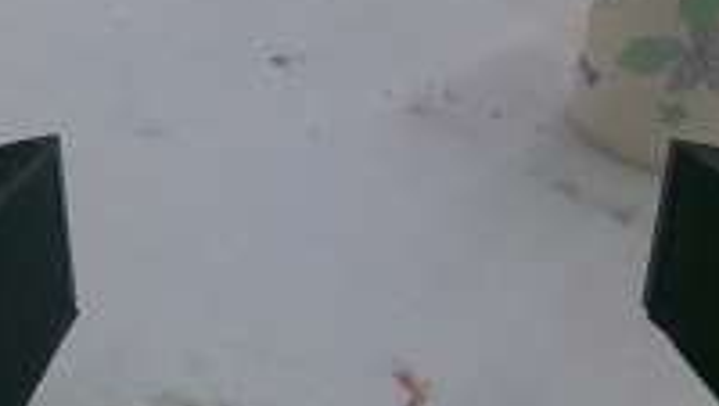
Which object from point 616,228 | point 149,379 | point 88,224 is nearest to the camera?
point 149,379

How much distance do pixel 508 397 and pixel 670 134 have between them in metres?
0.108

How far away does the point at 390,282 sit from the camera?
0.187 m

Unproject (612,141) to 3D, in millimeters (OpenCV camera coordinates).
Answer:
(76, -19, 244)

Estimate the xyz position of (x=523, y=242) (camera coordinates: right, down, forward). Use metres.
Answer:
(0.042, 0.010, 0.207)

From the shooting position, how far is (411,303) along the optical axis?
0.183 meters

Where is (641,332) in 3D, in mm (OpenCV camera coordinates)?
(65, 30, 188)

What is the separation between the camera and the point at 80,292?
0.553 ft

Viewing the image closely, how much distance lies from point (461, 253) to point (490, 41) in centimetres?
12.8

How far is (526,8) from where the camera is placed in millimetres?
332

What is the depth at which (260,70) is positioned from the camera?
0.257 meters

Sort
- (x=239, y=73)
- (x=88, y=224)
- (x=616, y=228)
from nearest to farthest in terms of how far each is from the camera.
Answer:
(x=88, y=224) < (x=616, y=228) < (x=239, y=73)

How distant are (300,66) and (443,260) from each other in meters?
0.099

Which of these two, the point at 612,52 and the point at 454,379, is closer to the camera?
the point at 454,379

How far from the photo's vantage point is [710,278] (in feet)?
0.318

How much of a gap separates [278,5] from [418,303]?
0.523 ft

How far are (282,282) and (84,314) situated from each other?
45 mm

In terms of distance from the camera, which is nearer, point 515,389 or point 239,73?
point 515,389

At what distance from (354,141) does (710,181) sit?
0.143 m

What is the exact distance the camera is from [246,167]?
21.4cm

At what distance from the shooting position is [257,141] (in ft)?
0.735

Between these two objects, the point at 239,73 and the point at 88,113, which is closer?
the point at 88,113

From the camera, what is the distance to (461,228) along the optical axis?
0.208 metres
